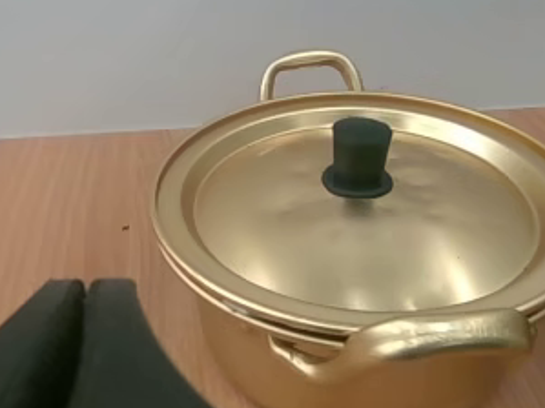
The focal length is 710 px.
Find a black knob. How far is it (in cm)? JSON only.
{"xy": [359, 161], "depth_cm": 27.5}
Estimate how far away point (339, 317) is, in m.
0.227
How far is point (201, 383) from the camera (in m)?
0.305
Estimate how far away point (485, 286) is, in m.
0.240
